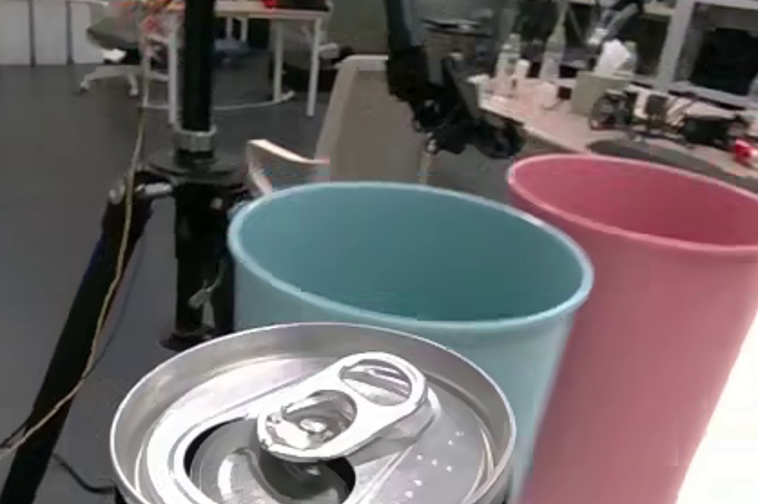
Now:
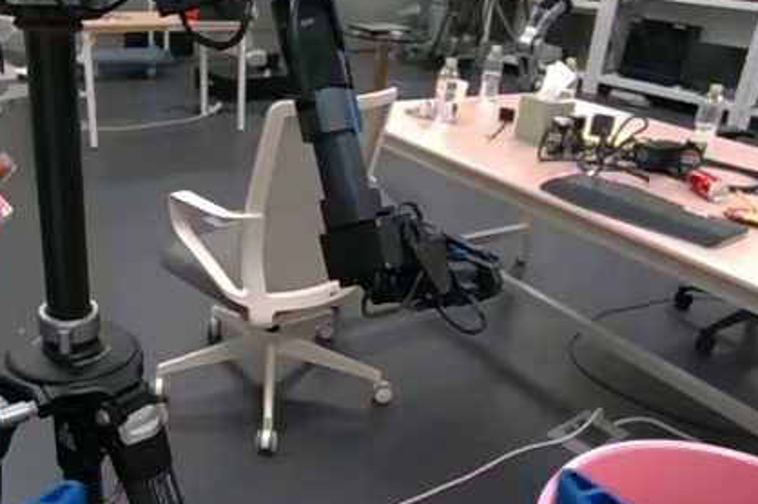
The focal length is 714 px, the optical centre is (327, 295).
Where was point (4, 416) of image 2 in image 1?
[149, 190]
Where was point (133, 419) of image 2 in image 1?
[235, 206]
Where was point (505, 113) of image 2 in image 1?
[563, 91]
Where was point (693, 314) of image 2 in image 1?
hidden
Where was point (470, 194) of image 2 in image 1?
hidden
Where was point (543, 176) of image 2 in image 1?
[590, 139]
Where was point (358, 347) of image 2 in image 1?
hidden
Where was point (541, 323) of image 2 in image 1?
hidden
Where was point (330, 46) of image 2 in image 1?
out of view
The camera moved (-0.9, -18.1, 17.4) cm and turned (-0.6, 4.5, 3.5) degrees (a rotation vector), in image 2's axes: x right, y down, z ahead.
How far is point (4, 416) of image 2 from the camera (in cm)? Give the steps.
Match in image 1: (149, 190)
Lens distortion: small
Corrected for the turn = (149, 190) rotated by (0.6, -4.5, -3.5) degrees = (81, 193)
Disparity in y = 193 - 416 = -223 px
Pixels from centre = 193 - 295 = -102 px
Depth = (focal length * move down - pixels from centre * move ahead) / disparity = (714 * (-18.1) - (-102) * 17.4) / (-223) = (-12923.4 - (-1774.8)) / (-223) = -11148.6 / (-223) = 50.0 cm
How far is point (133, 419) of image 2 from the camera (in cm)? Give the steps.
Match in image 1: (235, 206)
Lens distortion: small
Corrected for the turn = (235, 206) rotated by (0.6, -4.5, -3.5) degrees = (172, 205)
Disparity in y = 205 - 419 = -214 px
Pixels from centre = 205 - 295 = -90 px
Depth = (focal length * move down - pixels from centre * move ahead) / disparity = (714 * (-18.1) - (-90) * 17.4) / (-214) = (-12923.4 - (-1566)) / (-214) = -11357.4 / (-214) = 53.1 cm
